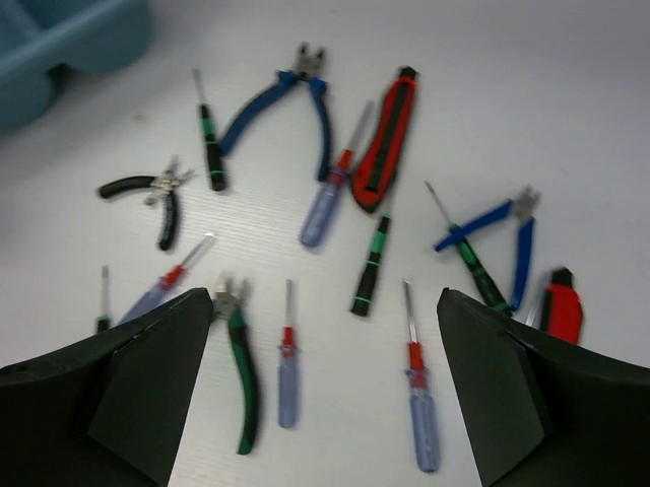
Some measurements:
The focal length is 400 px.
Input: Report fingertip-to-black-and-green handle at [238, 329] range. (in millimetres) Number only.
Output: 222
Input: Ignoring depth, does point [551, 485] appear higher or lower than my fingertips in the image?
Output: Lower
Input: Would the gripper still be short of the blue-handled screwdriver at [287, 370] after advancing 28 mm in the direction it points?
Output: Yes
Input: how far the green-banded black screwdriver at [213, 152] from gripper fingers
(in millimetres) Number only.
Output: 288
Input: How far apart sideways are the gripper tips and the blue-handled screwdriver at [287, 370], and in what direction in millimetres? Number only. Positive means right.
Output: -29
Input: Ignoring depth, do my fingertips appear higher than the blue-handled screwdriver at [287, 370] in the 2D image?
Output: Yes
